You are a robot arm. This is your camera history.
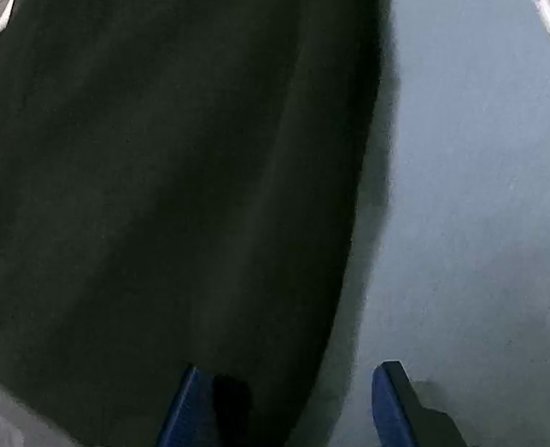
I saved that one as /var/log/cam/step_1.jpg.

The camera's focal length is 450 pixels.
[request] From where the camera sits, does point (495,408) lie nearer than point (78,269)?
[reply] yes
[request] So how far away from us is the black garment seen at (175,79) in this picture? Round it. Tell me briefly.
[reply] The camera is 19 cm from the black garment seen at (175,79).
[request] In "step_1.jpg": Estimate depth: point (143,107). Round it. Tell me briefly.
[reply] 20 cm, roughly.
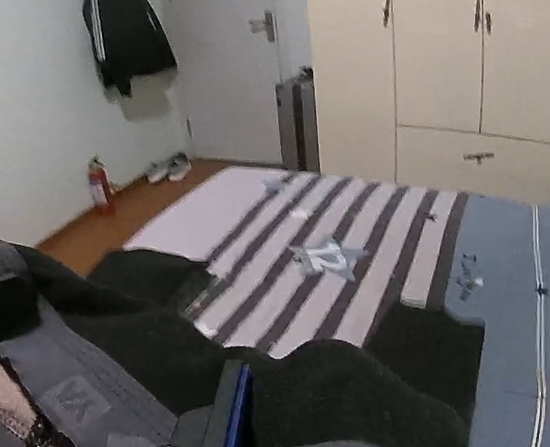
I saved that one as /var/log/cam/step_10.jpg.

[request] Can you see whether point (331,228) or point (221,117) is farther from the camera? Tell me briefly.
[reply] Point (221,117) is farther.
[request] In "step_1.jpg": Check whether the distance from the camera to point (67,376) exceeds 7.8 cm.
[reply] yes
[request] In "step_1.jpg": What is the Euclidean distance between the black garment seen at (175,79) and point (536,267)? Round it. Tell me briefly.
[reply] About 16 cm, straight-line.
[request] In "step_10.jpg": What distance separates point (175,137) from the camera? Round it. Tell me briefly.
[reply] Approximately 309 cm.
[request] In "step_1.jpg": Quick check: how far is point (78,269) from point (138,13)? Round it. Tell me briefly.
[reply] Around 14 cm, point to point.
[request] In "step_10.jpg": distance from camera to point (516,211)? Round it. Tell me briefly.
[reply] Point (516,211) sits about 124 cm away.
